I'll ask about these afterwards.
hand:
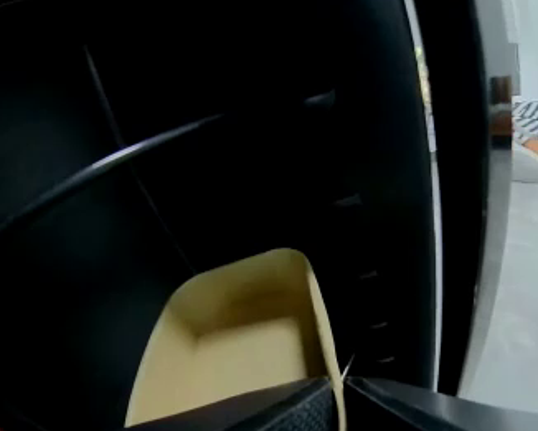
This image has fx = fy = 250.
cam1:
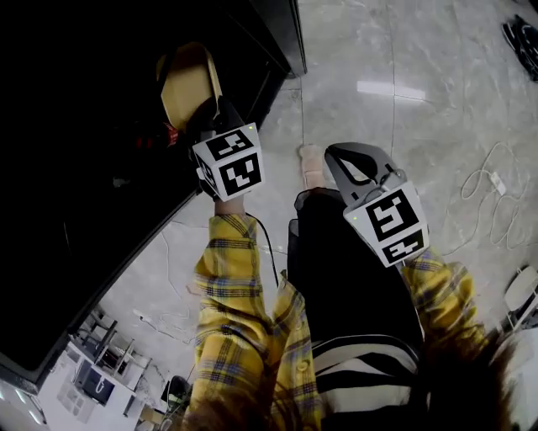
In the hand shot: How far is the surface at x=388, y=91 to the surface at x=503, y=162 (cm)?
Between the surface at x=388, y=91 and the surface at x=503, y=162, the distance is 9.3 centimetres.
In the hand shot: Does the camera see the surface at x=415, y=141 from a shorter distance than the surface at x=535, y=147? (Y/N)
Y
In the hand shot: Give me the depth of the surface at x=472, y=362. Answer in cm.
The z-distance from the camera to the surface at x=472, y=362 is 19.3 centimetres.
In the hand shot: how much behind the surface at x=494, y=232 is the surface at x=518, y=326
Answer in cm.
The surface at x=518, y=326 is more remote from the camera than the surface at x=494, y=232 by 31.5 centimetres.
